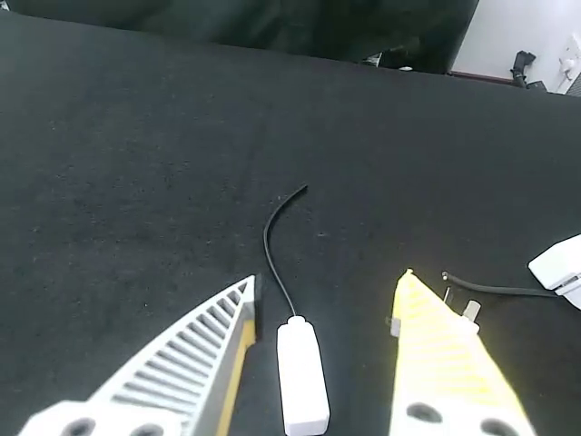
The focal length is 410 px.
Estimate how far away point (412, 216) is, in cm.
29.0
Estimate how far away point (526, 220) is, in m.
0.295
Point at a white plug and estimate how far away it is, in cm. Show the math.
Pixel: (303, 391)
Edges: (280, 378), (322, 374)
Apparent size = sqrt((322 - 280)**2 + (378 - 374)**2) = 42 px
Actual size ~ 2.0 cm
Distance from the camera = focal length * actual size / apparent size = 410 * 2.0 / 42 = 19.5 cm
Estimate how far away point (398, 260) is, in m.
0.267
